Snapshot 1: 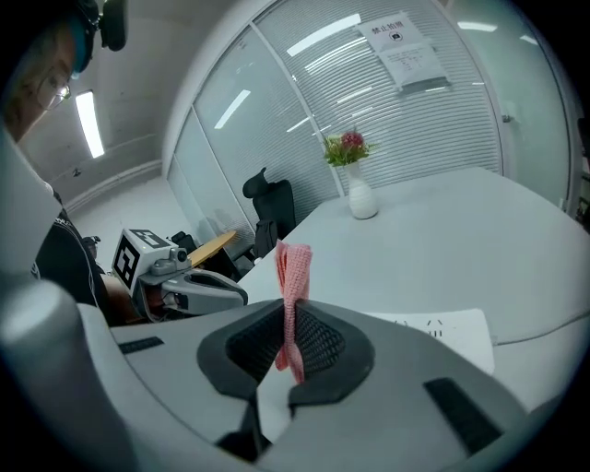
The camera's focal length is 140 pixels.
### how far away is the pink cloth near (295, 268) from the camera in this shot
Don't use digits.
one hundred five millimetres

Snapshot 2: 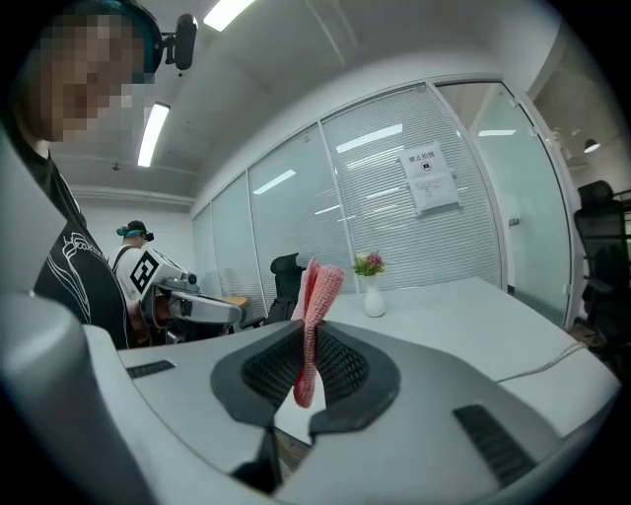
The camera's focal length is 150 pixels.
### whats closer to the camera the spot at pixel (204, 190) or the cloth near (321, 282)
the cloth near (321, 282)

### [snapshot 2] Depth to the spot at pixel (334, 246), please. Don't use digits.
one thousand two hundred seventy-five millimetres

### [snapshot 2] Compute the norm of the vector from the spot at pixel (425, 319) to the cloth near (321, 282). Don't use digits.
six hundred sixty-five millimetres

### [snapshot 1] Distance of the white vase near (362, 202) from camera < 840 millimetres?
yes

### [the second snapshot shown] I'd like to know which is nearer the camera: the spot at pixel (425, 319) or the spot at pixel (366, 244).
the spot at pixel (425, 319)

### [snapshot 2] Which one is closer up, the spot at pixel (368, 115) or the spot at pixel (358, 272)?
the spot at pixel (358, 272)

